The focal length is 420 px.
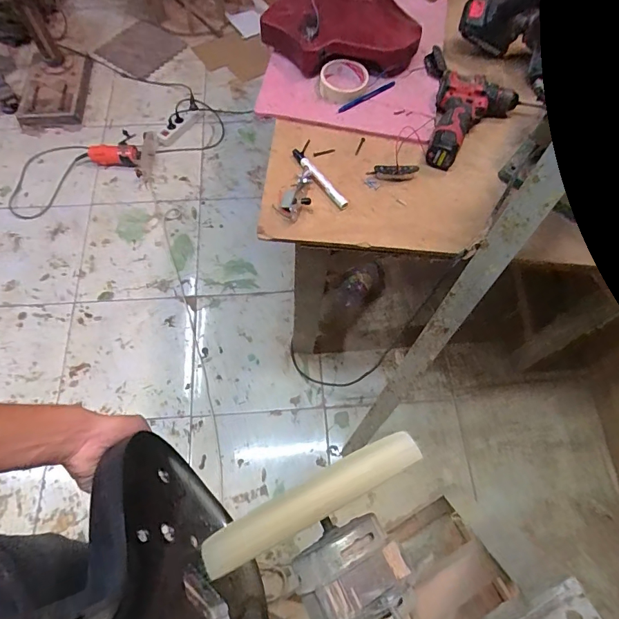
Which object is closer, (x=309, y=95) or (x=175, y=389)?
(x=309, y=95)

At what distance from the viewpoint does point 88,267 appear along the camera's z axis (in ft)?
4.60

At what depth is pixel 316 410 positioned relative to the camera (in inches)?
48.96

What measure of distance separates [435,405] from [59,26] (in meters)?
2.28

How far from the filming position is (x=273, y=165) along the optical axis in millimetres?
712

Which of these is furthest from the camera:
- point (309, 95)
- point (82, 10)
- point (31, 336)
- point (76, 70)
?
point (82, 10)

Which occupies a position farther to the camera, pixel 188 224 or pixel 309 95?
pixel 188 224

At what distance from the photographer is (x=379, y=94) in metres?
0.78

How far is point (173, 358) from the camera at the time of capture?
1.31 metres

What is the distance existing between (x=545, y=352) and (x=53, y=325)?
4.820 feet

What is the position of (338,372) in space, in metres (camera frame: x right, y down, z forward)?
(0.091, 0.194, 1.289)

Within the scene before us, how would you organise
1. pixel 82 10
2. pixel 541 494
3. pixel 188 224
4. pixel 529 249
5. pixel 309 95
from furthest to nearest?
1. pixel 82 10
2. pixel 188 224
3. pixel 541 494
4. pixel 309 95
5. pixel 529 249

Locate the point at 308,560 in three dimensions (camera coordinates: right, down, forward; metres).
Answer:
(-0.001, 0.262, 0.434)

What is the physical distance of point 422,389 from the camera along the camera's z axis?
4.193 ft

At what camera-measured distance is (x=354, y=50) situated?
764 mm

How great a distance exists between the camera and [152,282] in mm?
1401

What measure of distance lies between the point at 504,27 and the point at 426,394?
3.044 ft

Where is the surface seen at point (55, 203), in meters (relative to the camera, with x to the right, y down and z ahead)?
(-0.924, -0.386, 1.515)

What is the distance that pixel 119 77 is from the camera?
5.739 feet

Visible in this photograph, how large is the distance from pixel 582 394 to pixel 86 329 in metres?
1.57

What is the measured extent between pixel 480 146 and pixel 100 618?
82.8 cm

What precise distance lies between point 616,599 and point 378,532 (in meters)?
1.04

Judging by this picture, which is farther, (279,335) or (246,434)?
(279,335)
